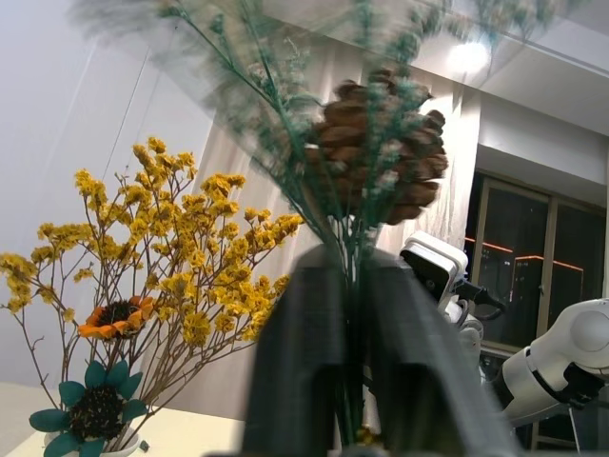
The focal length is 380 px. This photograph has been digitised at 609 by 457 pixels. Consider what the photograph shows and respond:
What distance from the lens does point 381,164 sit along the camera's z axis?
0.275 feet

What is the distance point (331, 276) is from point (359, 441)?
3.5cm

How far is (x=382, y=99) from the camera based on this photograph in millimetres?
84

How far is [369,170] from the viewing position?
0.08m

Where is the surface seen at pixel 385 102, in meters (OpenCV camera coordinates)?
(0.018, -0.030, 0.084)

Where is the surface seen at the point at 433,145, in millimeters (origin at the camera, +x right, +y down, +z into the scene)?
(31, -21, 88)

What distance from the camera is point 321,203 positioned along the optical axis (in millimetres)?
87

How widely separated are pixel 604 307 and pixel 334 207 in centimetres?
34.4

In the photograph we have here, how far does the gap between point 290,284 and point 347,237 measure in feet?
0.06

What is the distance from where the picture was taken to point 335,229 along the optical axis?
0.09 m

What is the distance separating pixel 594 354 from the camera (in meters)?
0.30

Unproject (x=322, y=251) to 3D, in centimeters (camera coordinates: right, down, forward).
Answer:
(0.4, 0.4, 8.3)

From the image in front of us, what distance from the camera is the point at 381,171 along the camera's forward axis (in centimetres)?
8.4

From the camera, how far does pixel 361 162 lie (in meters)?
0.08

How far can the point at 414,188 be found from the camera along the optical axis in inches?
3.51
